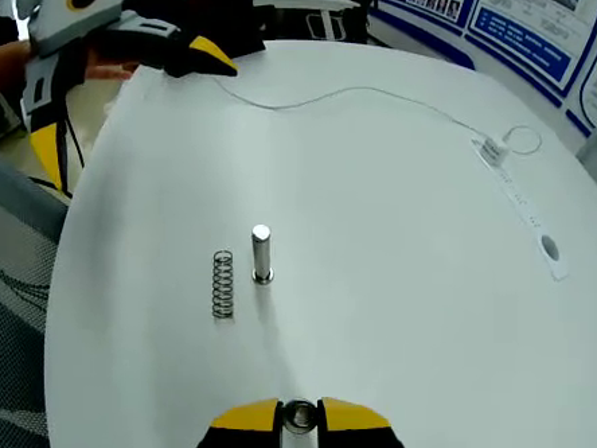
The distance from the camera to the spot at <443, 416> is 15.6cm.
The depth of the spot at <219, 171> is 29.2cm.
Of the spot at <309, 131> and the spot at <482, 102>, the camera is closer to the spot at <309, 131>.
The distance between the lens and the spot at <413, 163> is 33.1cm.
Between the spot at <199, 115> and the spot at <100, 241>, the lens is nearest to the spot at <100, 241>.
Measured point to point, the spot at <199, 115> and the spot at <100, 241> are 22.4cm apart.
